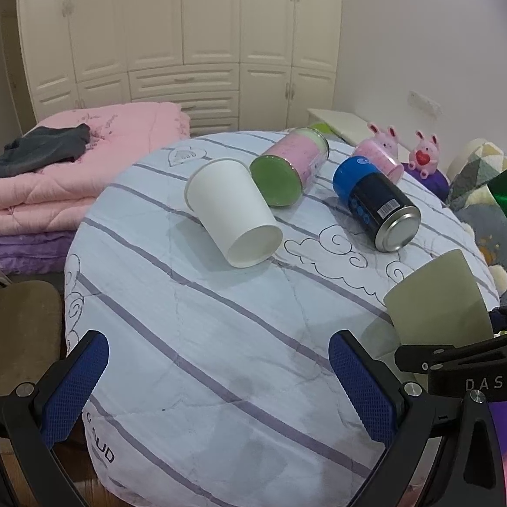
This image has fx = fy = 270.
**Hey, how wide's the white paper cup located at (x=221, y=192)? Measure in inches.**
Approx. 2.3 in.

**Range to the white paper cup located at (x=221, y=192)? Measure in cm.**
Approx. 22.6 cm.

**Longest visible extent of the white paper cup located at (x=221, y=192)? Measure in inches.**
Approx. 4.1 in.

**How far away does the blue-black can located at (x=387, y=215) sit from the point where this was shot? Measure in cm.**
Approx. 22.0 cm.

